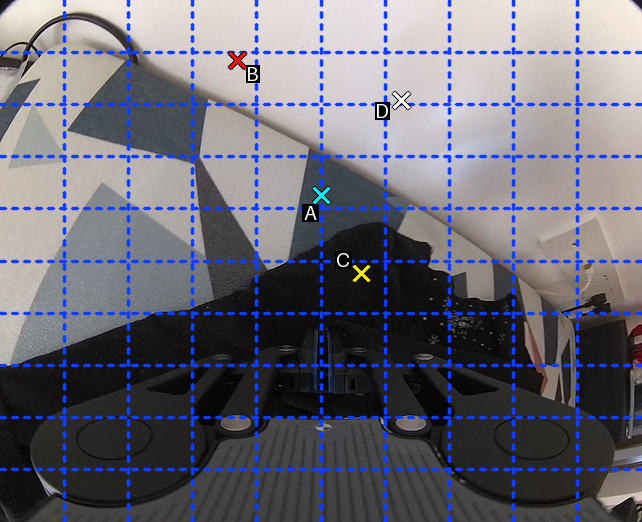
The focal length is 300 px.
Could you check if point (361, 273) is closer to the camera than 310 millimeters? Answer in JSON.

{"value": true}

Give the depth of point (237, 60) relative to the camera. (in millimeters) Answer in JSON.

{"value_mm": 179}

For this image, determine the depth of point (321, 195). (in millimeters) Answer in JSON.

{"value_mm": 229}

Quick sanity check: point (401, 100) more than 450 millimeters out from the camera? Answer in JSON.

{"value": false}

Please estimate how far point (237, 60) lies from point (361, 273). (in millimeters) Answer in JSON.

{"value_mm": 185}

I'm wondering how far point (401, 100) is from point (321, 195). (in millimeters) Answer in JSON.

{"value_mm": 98}

